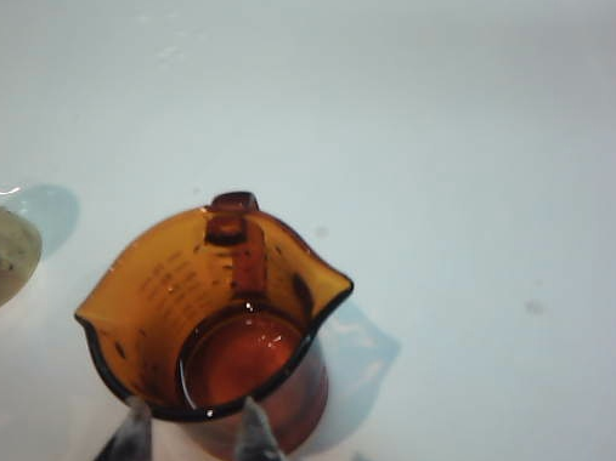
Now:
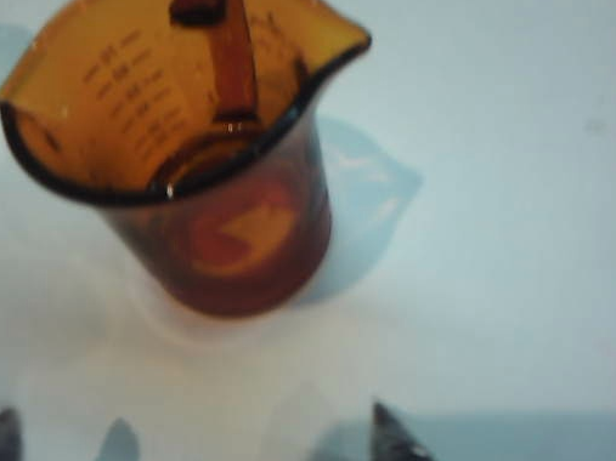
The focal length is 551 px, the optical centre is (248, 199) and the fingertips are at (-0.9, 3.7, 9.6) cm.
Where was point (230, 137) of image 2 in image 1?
[246, 311]
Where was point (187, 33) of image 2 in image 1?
[216, 248]
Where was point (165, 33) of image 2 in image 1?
[200, 249]
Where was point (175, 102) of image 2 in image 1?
[204, 290]
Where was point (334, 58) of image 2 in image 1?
[331, 300]
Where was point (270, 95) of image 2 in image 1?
[278, 290]
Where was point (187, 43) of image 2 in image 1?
[216, 253]
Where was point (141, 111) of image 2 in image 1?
[178, 299]
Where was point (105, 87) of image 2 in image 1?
[154, 291]
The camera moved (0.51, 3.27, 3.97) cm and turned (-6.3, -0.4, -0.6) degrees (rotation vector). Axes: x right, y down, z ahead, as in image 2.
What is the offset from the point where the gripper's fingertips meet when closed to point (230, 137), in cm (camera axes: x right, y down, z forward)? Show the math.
In image 1: (246, 311)
Lens distortion: small
Without the rotation = (246, 311) rotated by (6.3, 0.4, 0.6) degrees = (249, 249)
Disparity in y = 249 - 137 = 112 px
Pixels from centre = 249 - 199 = 50 px
Depth = (focal length * move down - pixels from centre * move ahead) / disparity = (551 * 3.27 - 50 * 3.97) / 112 = (1801.77 - 198.5) / 112 = 1603.27 / 112 = 14.3 cm
Right of the camera = (x - centre x) * depth / focal length = (230 - 248) * 14.3 / 551 = -0.5 cm
Down from the camera = (y - centre y) * depth / focal length = (137 - 199) * 14.3 / 551 = -1.6 cm
From the fingertips = (right, down, depth) - fingertips = (-0.5, -1.6, 14.3) - (-0.9, 3.7, 9.6) = (0.4, -5.3, 4.7) cm
Between the fingers? no
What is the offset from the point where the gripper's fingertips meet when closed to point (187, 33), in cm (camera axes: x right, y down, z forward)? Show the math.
In image 1: (216, 248)
Lens distortion: small
Without the rotation = (216, 248) rotated by (6.3, 0.4, 0.6) degrees = (220, 187)
Disparity in y = 187 - 33 = 154 px
Pixels from centre = 187 - 199 = -12 px
Depth = (focal length * move down - pixels from centre * move ahead) / disparity = (551 * 3.27 - (-12) * 3.97) / 154 = (1801.77 - (-47.64)) / 154 = 1849.41 / 154 = 12.0 cm
Right of the camera = (x - centre x) * depth / focal length = (187 - 248) * 12.0 / 551 = -1.3 cm
Down from the camera = (y - centre y) * depth / focal length = (33 - 199) * 12.0 / 551 = -3.6 cm
From the fingertips = (right, down, depth) - fingertips = (-1.3, -3.6, 12.0) - (-0.9, 3.7, 9.6) = (-0.4, -7.3, 2.4) cm
Between the fingers? no
